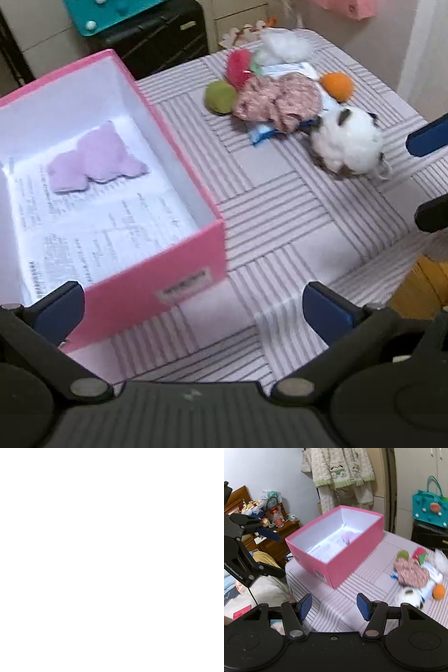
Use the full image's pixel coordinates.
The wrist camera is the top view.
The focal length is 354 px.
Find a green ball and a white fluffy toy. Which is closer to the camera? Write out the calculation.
Green ball: pixel (219, 97), depth ≈ 43.7 cm
White fluffy toy: pixel (349, 144), depth ≈ 33.3 cm
Depths: 33.3 < 43.7
Answer: white fluffy toy
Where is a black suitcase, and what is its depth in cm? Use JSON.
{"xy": [162, 35], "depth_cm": 94.2}
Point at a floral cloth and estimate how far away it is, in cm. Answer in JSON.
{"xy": [276, 101], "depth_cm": 38.3}
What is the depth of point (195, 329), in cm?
30.7
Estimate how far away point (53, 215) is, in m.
0.398
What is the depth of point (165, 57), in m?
1.006
